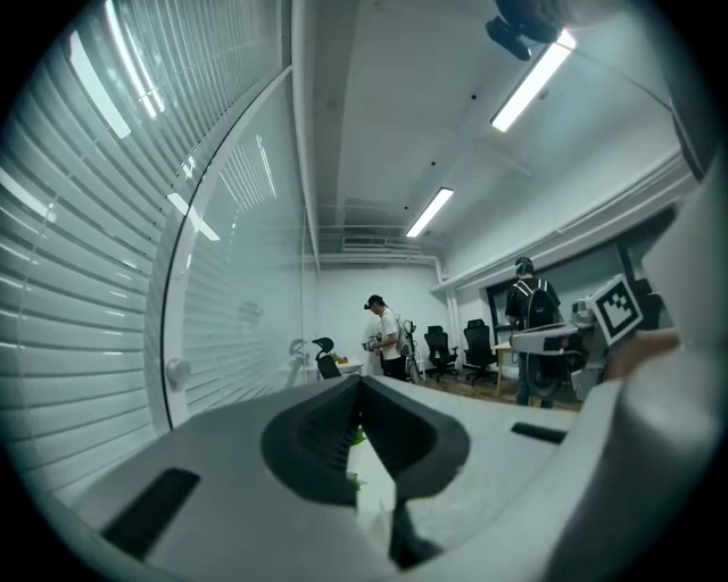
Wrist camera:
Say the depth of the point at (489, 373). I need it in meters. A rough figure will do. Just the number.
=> 2.67
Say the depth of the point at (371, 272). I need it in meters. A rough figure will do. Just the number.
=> 3.72
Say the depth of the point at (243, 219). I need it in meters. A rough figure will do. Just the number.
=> 0.38
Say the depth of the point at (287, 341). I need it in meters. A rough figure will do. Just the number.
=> 0.79
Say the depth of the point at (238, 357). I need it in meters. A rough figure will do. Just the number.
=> 0.33
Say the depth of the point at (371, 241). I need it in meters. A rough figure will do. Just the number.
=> 3.35
